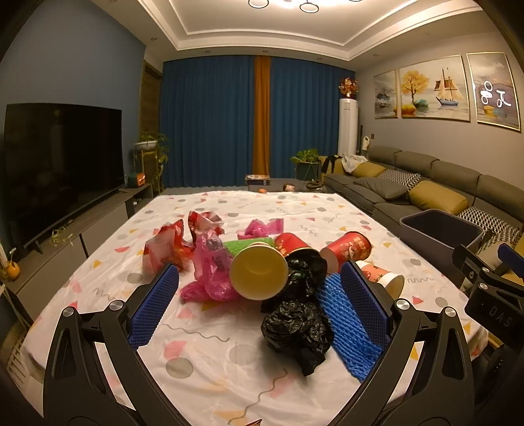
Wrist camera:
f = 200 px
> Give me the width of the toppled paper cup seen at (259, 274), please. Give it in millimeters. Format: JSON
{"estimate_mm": 74}
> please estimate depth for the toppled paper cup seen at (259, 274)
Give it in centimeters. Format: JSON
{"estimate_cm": 23.4}
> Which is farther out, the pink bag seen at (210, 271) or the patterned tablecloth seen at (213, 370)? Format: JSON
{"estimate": "pink bag"}
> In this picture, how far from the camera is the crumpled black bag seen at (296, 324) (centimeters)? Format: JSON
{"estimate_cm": 17.3}
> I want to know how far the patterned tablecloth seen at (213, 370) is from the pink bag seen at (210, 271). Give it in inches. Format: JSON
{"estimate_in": 5.1}
